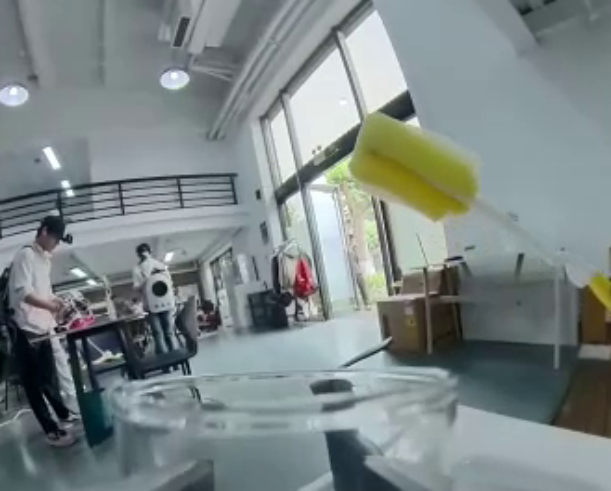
Determine whether the spot at x=301, y=212 is positioned farther from the camera than the spot at x=494, y=339.
A: No
B: Yes

B: Yes

Give me the direct distance from the spot at x=483, y=378 to the spot at x=301, y=212.
A: 198 cm
B: 99 cm
C: 397 cm
D: 49 cm

C: 397 cm

I want to know how far the spot at x=533, y=220 is from the spot at x=149, y=164.
A: 2280 cm
B: 4346 cm
C: 1196 cm
D: 627 cm

D: 627 cm

